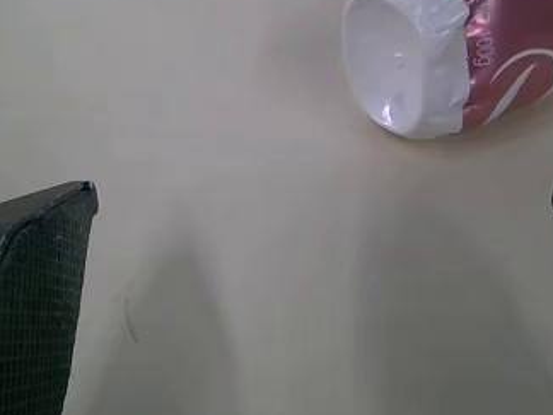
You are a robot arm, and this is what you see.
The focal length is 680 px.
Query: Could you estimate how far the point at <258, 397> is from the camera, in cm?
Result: 10.9 cm.
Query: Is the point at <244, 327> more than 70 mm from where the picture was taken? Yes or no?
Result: Yes.
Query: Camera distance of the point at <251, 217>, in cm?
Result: 13.5 cm.
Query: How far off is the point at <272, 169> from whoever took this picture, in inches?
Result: 5.7 in.
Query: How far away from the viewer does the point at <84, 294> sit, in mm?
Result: 122 mm.
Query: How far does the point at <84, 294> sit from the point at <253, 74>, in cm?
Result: 7.4 cm.
